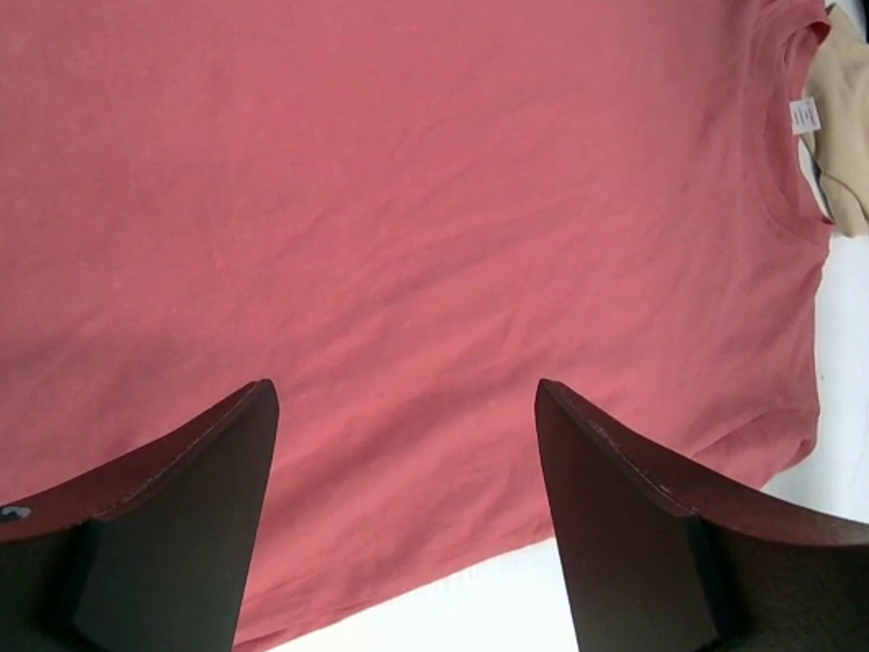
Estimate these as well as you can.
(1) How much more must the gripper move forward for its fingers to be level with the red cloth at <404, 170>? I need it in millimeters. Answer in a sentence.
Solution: Counting only the direction the gripper points, the red cloth at <404, 170> is ahead of the jaw tips by 164 mm.
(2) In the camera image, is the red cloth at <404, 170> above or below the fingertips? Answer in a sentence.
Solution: In the camera image, the red cloth at <404, 170> is above the fingertips.
